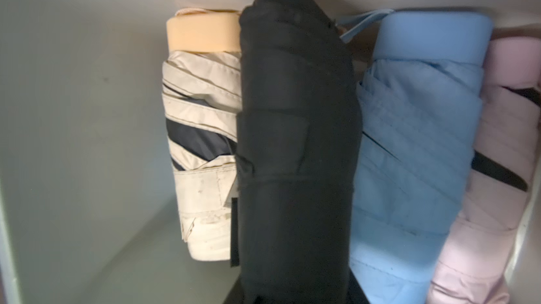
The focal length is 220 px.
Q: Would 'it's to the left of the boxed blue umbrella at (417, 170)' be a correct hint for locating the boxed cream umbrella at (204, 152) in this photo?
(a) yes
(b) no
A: a
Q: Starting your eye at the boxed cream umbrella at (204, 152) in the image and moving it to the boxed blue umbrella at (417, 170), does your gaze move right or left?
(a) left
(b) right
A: b
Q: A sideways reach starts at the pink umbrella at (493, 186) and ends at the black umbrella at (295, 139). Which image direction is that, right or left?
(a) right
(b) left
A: b
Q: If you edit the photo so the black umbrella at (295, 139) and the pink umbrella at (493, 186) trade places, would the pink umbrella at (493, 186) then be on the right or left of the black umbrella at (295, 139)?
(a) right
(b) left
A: b
